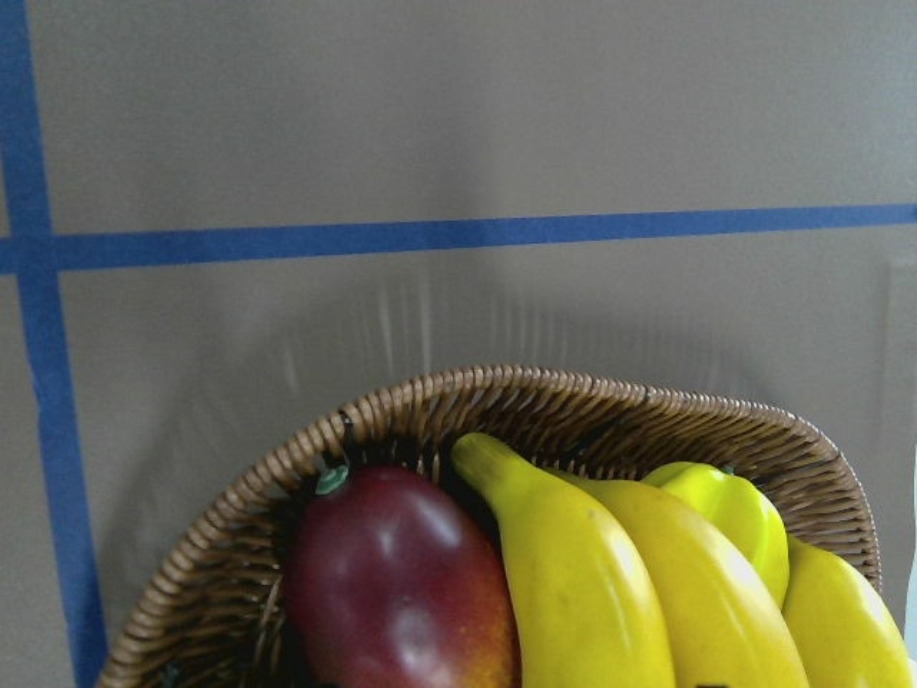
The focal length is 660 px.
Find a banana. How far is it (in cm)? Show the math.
Location: (591, 624)
Edge pixels: (508, 580), (631, 541)
Apparent span = √((631 − 508)² + (580 − 541)²) = 129 px
True span ≈ 3.5 cm
Depth = focal length × true span ÷ apparent span = 660 × 3.5 ÷ 129 = 17.9 cm
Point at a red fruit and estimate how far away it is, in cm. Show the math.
Location: (396, 591)
Edge pixels: (285, 577), (503, 577)
Apparent span = 503 − 285 = 218 px
True span ≈ 5.9 cm
Depth = focal length × true span ÷ apparent span = 660 × 5.9 ÷ 218 = 17.9 cm
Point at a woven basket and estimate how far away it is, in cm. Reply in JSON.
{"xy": [205, 624], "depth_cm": 18.6}
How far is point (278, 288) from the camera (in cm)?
20.7
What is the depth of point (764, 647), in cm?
16.8
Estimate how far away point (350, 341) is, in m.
0.219
